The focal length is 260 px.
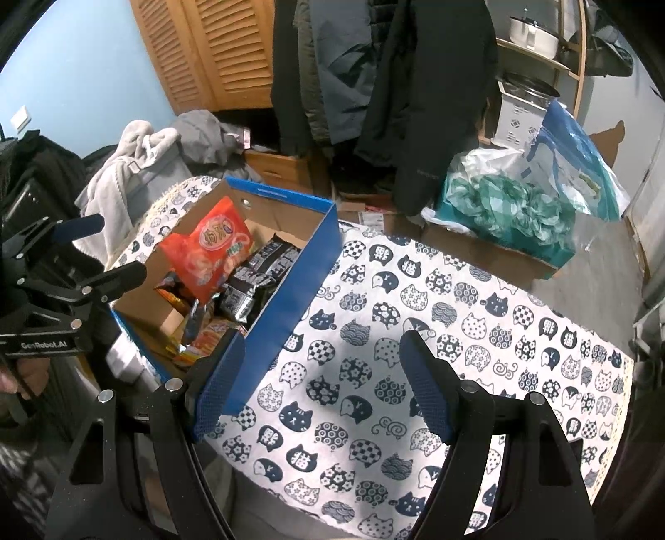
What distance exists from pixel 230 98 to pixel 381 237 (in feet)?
2.549

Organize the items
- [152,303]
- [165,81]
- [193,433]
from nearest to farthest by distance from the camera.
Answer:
[193,433] → [152,303] → [165,81]

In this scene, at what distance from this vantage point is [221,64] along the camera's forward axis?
1.996ft

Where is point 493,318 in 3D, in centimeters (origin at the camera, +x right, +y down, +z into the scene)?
(25.3, 7.4, 31.3)

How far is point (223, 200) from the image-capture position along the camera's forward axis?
1.170 ft

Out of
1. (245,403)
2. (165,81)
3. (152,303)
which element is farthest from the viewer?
(165,81)

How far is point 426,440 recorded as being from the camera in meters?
0.252

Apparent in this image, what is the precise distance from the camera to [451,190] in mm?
457

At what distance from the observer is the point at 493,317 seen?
314 mm

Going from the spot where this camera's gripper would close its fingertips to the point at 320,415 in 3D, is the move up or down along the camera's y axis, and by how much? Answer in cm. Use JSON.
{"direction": "down", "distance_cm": 14.2}

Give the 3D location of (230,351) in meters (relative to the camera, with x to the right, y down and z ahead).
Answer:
(-0.038, 0.034, 0.098)

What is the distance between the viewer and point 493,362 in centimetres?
28.7

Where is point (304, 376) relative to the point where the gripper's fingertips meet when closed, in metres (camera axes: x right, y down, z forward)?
(-0.024, 0.101, 0.179)

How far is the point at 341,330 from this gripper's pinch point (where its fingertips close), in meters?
0.212

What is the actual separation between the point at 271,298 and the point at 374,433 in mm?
210

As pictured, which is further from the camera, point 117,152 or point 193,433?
point 117,152

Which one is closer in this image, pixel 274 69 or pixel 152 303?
pixel 152 303

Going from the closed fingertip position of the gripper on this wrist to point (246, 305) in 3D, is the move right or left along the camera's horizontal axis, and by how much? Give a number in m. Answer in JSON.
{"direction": "left", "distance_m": 0.084}

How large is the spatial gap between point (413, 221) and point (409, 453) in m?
0.593

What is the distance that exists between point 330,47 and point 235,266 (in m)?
0.493

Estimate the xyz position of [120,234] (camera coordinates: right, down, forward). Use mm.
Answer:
(-488, -85, 479)

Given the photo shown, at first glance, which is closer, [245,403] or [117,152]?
[245,403]

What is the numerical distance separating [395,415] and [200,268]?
29.9 centimetres

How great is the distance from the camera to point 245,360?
262 mm

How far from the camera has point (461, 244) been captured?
1.630 feet

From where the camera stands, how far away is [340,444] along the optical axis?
0.851 ft

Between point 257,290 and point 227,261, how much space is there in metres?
0.074
